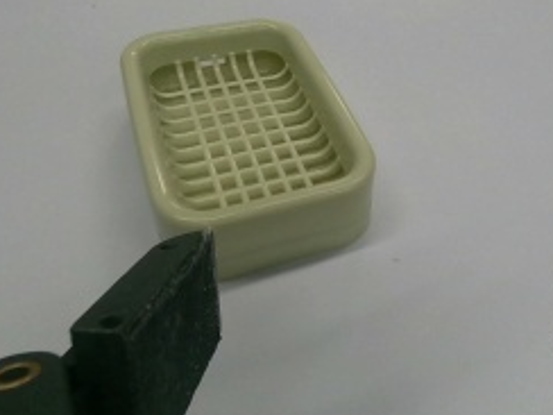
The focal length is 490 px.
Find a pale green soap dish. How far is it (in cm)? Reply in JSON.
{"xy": [257, 155], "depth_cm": 20.9}
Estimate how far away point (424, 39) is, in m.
0.30
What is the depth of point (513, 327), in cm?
18.5
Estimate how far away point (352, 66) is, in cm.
28.0
